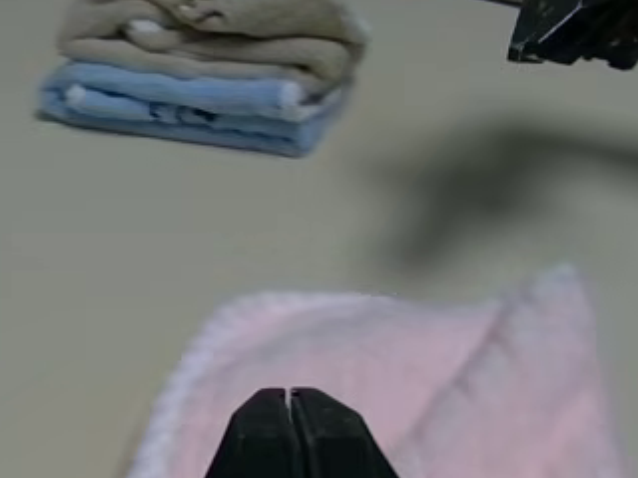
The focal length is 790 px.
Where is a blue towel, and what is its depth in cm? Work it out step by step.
Pixel: (242, 114)
Edge pixels: (45, 84), (328, 123)
Span in pixels = √((328 − 45)² + (123 − 84)²) = 286 px
Physical span ≈ 16.7 cm
Distance = focal length × physical span ÷ span in pixels = 790 × 16.7 ÷ 286 = 46.1 cm
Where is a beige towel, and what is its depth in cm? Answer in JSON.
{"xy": [158, 18], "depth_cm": 44.3}
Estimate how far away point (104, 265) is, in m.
0.354
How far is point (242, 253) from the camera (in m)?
0.360
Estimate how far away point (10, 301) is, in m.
0.333
